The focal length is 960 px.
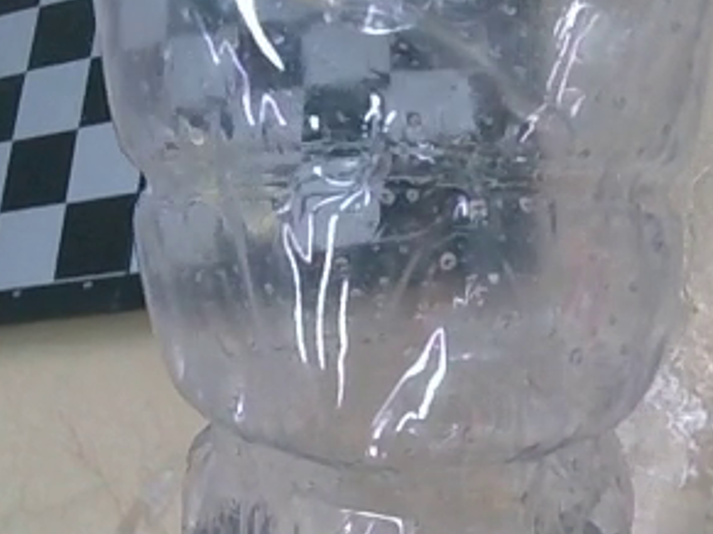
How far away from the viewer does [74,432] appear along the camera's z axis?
1.292ft

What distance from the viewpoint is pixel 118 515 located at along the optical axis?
36.9 cm

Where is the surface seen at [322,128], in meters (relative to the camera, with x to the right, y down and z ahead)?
(-0.003, -0.012, 0.083)

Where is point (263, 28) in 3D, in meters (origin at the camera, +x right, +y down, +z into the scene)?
(-0.008, -0.020, 0.086)

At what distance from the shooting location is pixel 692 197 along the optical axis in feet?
1.066

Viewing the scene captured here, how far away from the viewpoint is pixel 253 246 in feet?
0.282

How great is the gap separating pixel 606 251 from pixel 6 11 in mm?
455

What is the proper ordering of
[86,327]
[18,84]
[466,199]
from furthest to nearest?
[18,84] > [86,327] > [466,199]

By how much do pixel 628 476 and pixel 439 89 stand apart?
0.239 meters

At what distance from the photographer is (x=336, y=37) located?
8.5cm

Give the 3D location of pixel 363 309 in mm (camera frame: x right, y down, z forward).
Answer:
(1, 4, 82)

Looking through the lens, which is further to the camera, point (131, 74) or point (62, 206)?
point (62, 206)

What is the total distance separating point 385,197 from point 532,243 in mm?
13

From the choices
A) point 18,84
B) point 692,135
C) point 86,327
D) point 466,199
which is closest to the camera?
point 466,199

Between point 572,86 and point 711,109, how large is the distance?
0.277m

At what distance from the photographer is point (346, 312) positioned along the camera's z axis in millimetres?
82

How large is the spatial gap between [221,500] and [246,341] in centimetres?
1.7

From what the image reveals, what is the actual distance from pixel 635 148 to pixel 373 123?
2.4cm

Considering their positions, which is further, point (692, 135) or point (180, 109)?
point (692, 135)

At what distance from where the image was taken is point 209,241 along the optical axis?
0.292 ft

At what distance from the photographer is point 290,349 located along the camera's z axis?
85mm

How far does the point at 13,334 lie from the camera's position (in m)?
0.428

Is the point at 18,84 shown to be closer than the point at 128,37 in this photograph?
No
